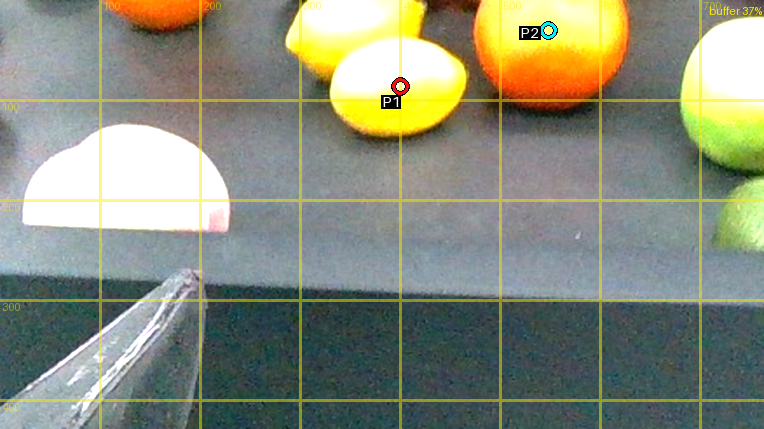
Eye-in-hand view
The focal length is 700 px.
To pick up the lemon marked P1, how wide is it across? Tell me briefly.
Around 8.1 cm, I'd say.
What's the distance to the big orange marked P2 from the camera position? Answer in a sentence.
I'd estimate 39.8 cm.
